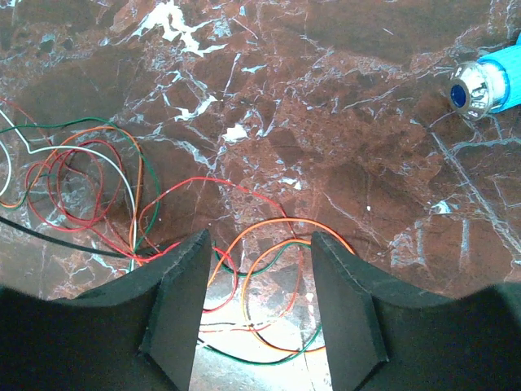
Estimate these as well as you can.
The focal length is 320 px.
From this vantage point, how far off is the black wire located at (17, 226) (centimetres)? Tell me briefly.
The black wire located at (17, 226) sits about 32.7 centimetres away.
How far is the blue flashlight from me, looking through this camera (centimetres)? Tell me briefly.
Maybe 19.1 centimetres.
